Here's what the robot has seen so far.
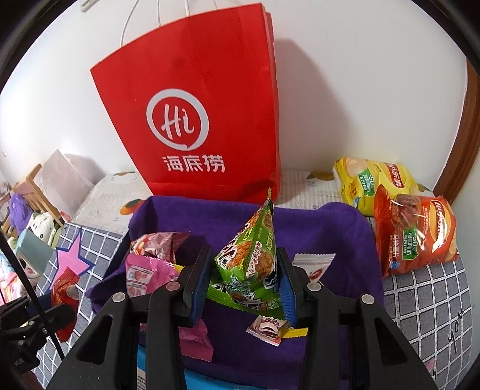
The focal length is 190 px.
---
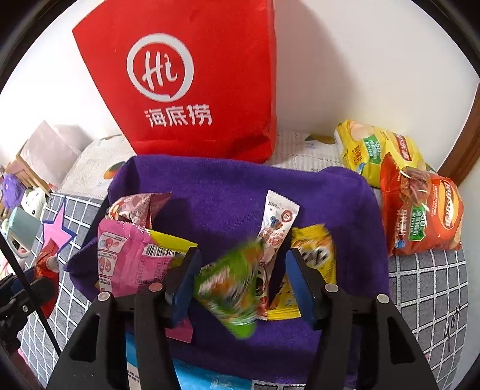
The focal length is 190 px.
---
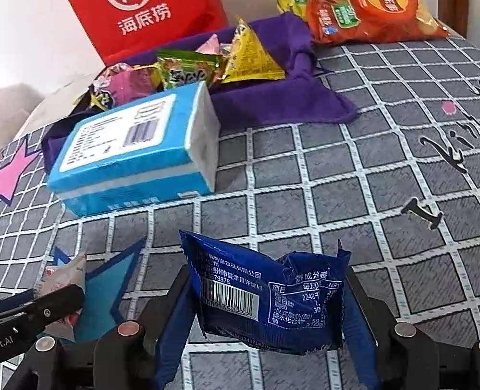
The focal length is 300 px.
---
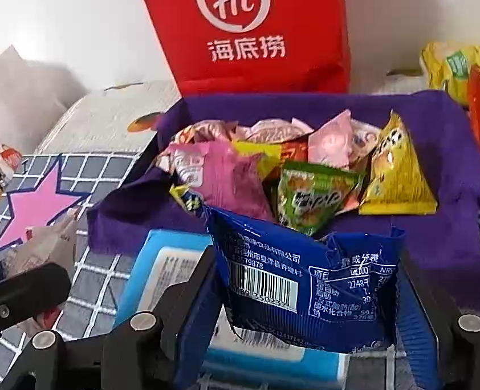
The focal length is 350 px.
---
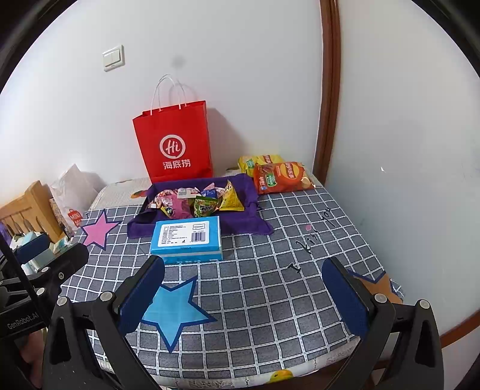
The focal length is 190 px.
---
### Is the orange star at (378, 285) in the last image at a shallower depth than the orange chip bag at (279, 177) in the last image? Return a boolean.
True

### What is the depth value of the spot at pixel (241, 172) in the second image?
About 209 millimeters.

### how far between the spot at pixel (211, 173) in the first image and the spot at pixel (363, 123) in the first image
About 275 millimeters.

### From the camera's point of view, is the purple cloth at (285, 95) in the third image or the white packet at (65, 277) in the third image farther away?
The purple cloth.

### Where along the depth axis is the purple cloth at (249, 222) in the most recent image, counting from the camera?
About 444 millimeters.

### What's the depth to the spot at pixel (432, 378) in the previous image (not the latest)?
About 63 millimeters.

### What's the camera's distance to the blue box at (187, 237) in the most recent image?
About 370 millimeters.

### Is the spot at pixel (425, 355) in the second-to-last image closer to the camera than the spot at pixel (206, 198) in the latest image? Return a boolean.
True

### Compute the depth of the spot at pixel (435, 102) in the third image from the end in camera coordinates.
About 230 millimeters.

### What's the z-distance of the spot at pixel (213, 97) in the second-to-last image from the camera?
About 419 millimeters.

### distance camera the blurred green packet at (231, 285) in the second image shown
About 107 millimeters.

